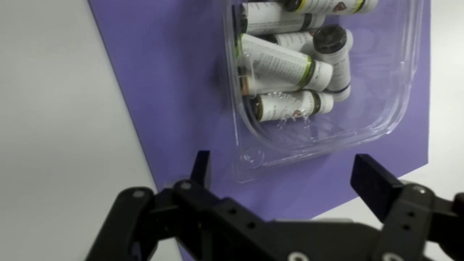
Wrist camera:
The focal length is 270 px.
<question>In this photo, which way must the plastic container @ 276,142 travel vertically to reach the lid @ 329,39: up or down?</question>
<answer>Up</answer>
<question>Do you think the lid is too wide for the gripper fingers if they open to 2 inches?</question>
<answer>No</answer>
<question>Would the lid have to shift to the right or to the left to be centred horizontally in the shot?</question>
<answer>Left</answer>
